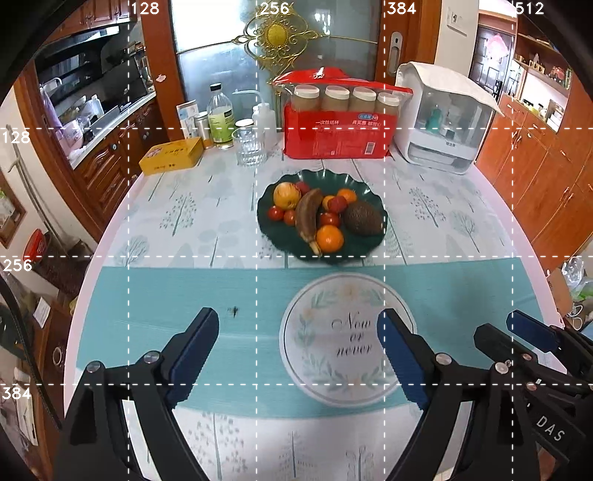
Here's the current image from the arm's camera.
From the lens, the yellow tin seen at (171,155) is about 0.52 metres away.
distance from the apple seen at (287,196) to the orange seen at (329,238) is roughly 0.11 metres
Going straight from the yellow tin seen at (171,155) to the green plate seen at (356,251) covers 0.53 metres.
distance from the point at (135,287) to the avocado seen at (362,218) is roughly 0.42 metres
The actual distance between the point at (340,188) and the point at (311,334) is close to 0.30 metres.
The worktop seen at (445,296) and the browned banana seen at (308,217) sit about 0.28 metres from each other.
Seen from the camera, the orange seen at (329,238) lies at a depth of 0.36 metres.
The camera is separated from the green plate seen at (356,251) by 0.36 metres.
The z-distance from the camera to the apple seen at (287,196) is 0.40 metres.
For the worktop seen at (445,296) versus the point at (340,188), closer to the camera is the worktop seen at (445,296).
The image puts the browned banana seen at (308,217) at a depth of 0.36 metres.
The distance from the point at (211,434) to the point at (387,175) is 0.63 metres.
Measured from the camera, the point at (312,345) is 0.29 metres away.
